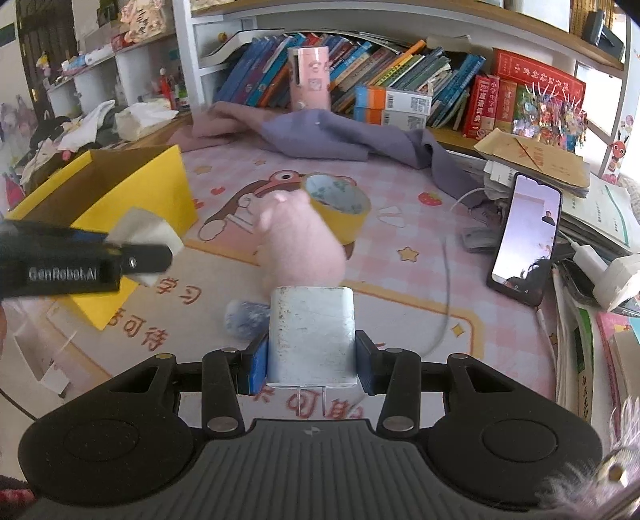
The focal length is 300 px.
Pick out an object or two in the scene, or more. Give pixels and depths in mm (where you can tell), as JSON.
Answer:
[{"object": "white charger plug", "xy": [311, 340], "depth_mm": 125}, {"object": "box", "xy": [159, 187], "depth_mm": 312}, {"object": "white cable", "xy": [448, 280]}]

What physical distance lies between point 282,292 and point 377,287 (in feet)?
0.606

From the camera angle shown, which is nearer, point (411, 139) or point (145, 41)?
point (411, 139)

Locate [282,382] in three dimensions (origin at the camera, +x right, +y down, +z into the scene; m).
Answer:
(-0.011, 0.048, 0.117)

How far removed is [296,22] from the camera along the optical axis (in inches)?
24.06

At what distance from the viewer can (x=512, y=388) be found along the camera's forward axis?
6.2 centimetres

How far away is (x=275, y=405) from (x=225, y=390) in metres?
0.169

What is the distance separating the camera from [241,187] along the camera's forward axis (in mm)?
457

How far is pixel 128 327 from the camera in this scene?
27.4 centimetres

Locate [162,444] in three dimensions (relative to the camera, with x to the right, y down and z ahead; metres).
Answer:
(-0.029, 0.035, 0.046)

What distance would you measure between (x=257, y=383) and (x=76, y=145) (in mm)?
993

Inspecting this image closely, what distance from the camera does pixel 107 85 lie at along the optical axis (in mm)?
937

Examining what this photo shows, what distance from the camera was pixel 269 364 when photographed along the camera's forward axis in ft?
0.396

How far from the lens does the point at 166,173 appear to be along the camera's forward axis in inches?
12.40

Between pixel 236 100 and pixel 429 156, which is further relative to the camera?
pixel 236 100

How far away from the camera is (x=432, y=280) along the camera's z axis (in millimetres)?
304

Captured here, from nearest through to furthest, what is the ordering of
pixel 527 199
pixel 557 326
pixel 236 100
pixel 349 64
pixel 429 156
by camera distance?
1. pixel 557 326
2. pixel 527 199
3. pixel 429 156
4. pixel 349 64
5. pixel 236 100

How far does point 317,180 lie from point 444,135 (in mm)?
341
